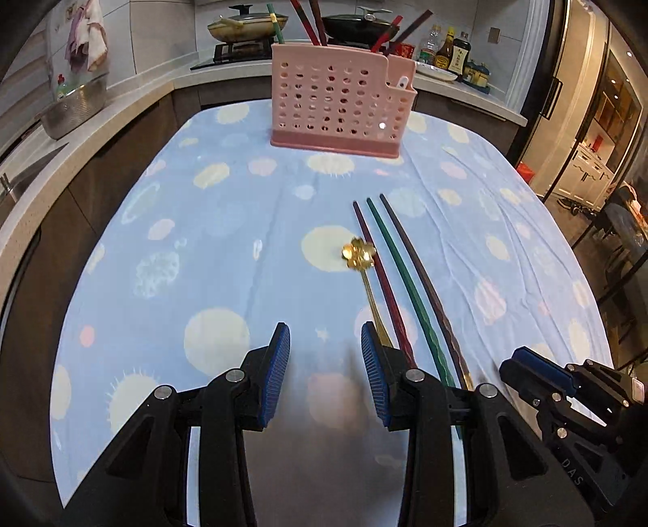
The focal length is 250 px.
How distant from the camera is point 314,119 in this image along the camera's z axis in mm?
280

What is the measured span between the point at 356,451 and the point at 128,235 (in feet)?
0.909

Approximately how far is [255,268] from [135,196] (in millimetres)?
202

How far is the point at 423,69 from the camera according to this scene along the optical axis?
2.048 feet

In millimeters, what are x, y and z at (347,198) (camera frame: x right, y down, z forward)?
(24, -67, 253)

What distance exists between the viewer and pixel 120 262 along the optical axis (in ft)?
0.590

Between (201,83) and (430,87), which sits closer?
(201,83)

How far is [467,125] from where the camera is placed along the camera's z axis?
2.355 ft

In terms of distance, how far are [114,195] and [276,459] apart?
587mm

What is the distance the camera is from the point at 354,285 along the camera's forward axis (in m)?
0.191

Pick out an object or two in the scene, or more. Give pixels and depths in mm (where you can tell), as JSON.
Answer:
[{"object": "pink perforated utensil holder", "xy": [341, 101], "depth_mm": 261}, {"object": "brown chopstick", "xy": [425, 283], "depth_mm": 198}, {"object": "maroon chopstick", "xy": [386, 285], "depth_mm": 193}, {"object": "gold flower-bowl spoon", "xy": [359, 254], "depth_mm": 198}, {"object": "metal bowl", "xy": [74, 110]}]

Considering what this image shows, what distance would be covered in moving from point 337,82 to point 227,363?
0.994ft

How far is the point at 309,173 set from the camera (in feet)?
0.901

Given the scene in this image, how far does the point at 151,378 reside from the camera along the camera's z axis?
12.9cm

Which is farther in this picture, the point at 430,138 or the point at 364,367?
the point at 430,138

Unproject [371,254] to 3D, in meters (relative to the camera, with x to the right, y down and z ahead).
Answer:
(0.039, -0.007, 0.201)

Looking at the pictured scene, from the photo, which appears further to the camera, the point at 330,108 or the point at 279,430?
the point at 330,108

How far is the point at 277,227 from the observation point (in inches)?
8.65
